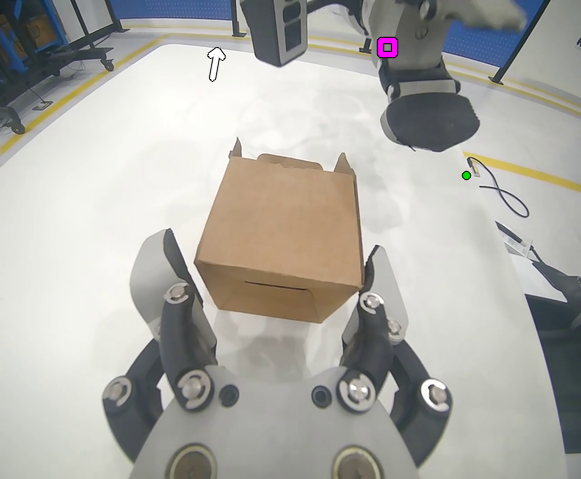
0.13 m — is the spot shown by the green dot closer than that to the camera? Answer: No.
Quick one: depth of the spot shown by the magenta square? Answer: About 0.142 m.
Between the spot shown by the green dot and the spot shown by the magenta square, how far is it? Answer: About 0.248 m.
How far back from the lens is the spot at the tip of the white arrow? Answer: About 0.448 m.
